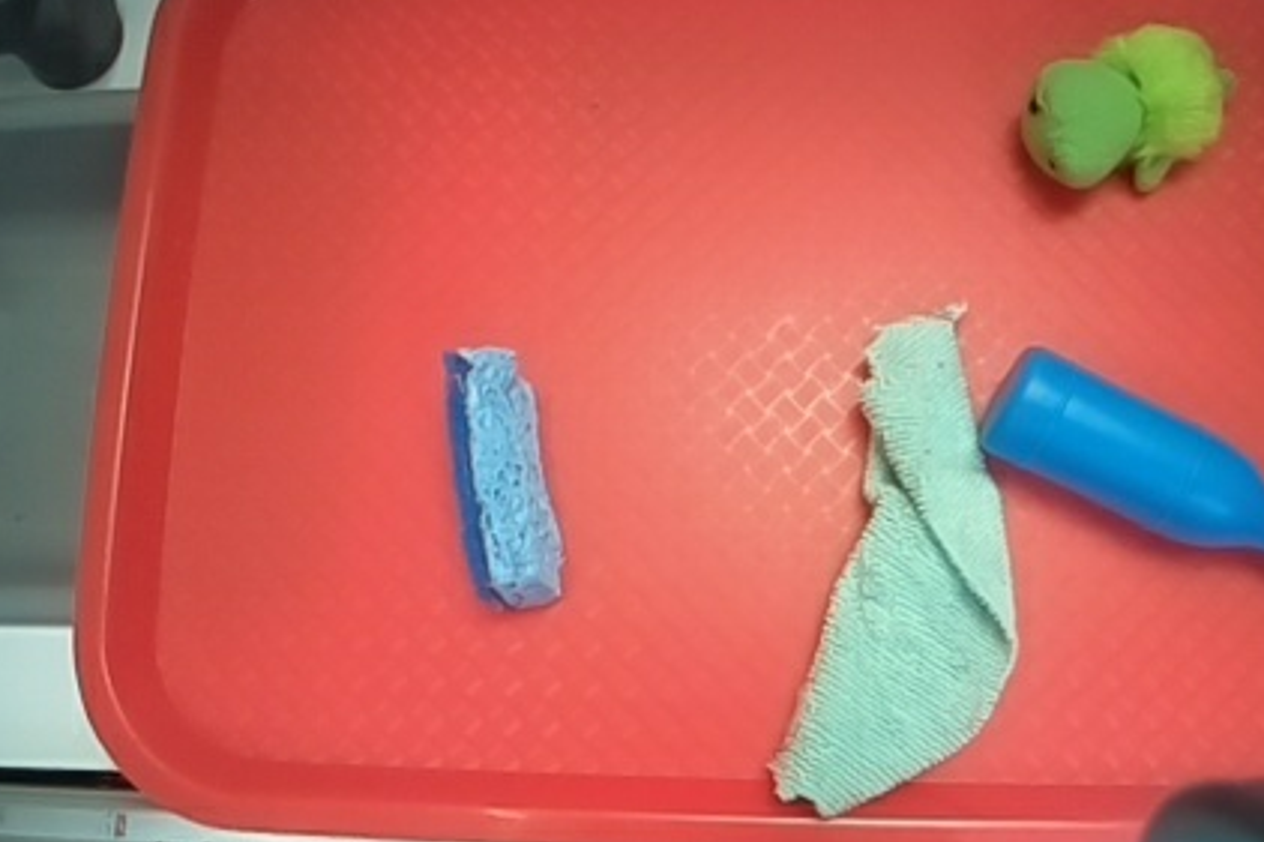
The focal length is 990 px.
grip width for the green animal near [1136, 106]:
44 millimeters
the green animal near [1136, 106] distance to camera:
287 millimeters
